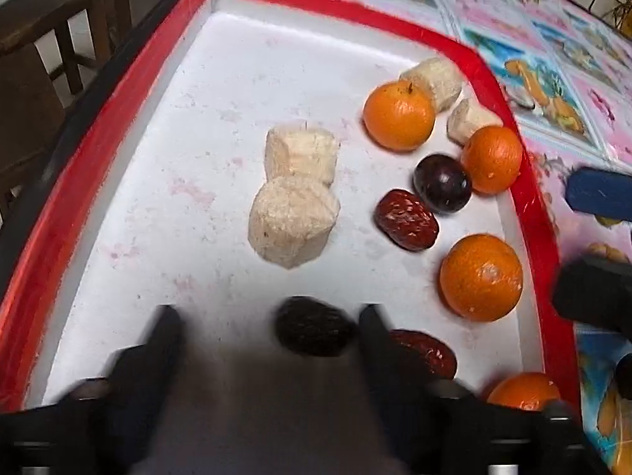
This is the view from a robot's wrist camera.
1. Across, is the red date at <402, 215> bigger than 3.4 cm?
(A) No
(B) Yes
(A)
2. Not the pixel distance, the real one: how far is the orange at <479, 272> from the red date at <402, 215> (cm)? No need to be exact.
4 cm
